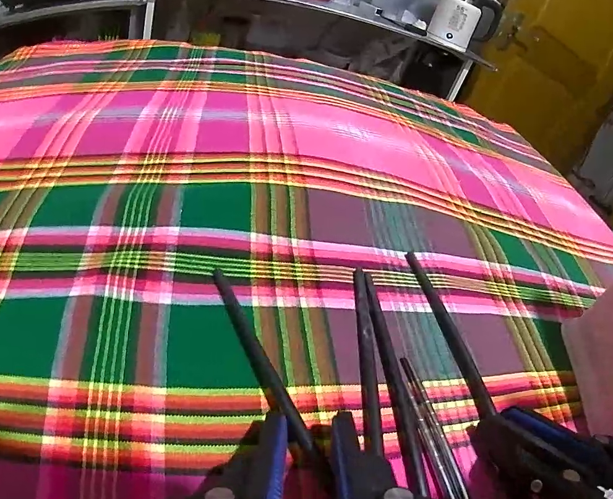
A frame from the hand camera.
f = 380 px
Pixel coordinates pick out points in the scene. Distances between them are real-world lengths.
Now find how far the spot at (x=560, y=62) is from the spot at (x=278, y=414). 178.1 cm.
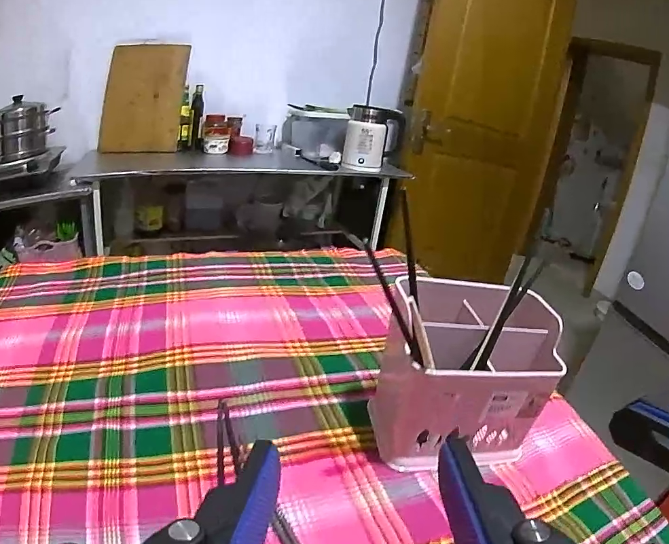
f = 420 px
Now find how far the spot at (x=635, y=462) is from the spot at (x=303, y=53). 193.8 cm.
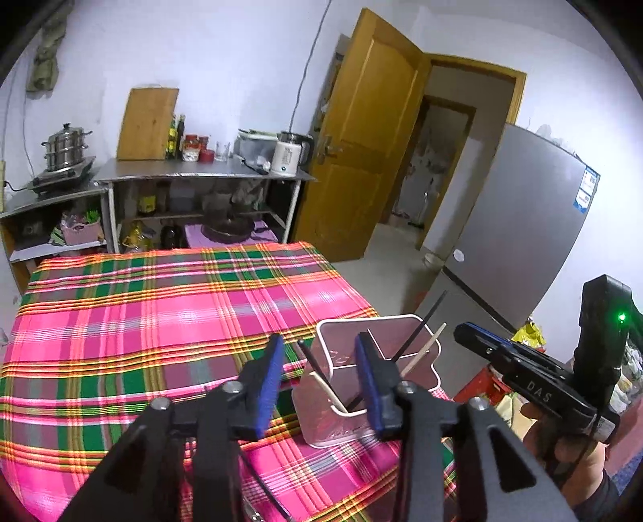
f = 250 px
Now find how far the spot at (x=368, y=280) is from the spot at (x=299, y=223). 77.6 cm.
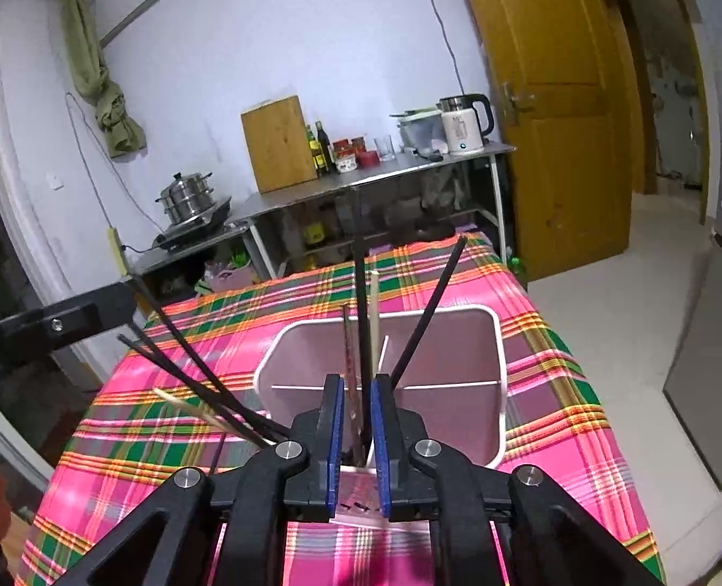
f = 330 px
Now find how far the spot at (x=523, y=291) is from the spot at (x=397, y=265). 23.6 cm.
